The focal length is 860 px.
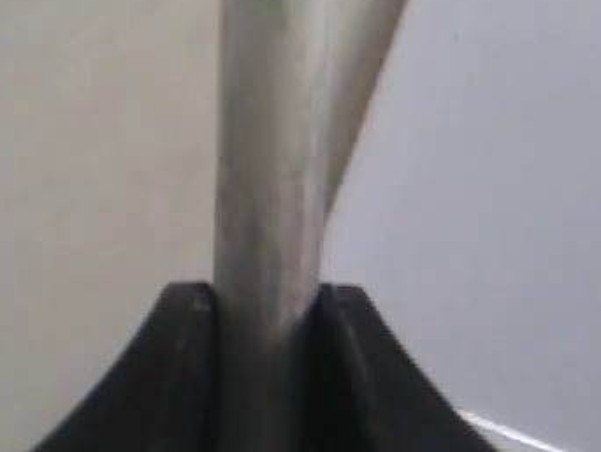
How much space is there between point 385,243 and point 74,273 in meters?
0.088

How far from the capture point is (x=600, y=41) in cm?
27.4

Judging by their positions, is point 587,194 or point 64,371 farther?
point 587,194

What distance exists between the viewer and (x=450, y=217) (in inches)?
10.14

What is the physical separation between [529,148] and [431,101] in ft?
0.109

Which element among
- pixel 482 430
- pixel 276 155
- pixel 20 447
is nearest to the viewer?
pixel 276 155

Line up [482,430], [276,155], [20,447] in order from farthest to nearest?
1. [482,430]
2. [20,447]
3. [276,155]

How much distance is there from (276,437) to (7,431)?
0.143 m

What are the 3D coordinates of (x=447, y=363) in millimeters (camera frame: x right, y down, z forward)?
(41, 38, 252)

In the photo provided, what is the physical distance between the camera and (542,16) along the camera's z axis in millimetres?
271

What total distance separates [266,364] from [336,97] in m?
0.161

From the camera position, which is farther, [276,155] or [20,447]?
[20,447]

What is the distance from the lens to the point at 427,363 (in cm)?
25.1

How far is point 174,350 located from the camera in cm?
9.6

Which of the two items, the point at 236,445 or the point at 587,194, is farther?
the point at 587,194

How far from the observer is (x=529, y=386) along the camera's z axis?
25.7 cm

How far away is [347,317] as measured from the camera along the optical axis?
106mm

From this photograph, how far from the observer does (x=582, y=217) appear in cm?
26.6

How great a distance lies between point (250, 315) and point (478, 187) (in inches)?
6.65

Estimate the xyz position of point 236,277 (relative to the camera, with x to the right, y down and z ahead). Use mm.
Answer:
(-8, 6, 103)

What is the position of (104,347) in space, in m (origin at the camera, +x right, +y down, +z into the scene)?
(-0.052, 0.032, 0.235)

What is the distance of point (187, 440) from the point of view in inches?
3.33
